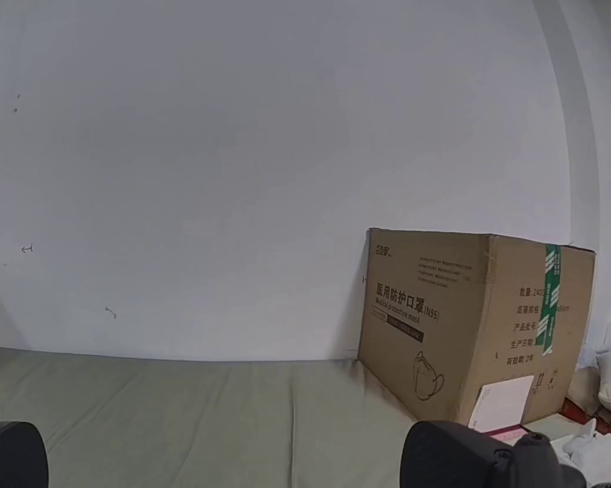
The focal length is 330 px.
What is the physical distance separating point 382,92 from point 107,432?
4.652 feet

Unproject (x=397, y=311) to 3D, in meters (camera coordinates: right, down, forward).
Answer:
(0.294, 0.202, 1.014)

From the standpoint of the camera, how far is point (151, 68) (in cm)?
99.0

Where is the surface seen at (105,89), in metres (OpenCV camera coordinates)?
(-0.663, -0.571, 0.947)

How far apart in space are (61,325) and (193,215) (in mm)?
629

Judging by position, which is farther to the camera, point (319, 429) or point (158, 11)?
point (158, 11)

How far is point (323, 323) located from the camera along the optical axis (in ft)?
3.956

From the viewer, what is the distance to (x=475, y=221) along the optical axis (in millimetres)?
1377

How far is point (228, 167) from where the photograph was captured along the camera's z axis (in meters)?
1.084

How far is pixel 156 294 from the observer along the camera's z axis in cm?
103.0

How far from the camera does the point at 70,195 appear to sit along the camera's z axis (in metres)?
0.929

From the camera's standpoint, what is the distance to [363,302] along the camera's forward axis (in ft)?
4.094

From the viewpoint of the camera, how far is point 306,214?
116.8 cm

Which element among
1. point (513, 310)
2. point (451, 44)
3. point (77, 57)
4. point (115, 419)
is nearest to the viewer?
point (115, 419)

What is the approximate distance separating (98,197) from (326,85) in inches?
35.72

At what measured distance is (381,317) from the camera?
1.104 metres

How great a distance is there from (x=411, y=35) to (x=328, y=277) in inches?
43.14

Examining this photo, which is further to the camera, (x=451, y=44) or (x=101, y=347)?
(x=451, y=44)

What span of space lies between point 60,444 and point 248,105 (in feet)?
3.744

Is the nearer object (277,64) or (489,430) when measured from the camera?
(489,430)

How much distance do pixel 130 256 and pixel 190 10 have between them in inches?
37.55

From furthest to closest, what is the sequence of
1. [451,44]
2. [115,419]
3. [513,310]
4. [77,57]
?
[451,44], [77,57], [513,310], [115,419]

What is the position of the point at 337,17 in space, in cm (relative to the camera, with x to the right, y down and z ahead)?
(18.0, -90.3, 116.4)
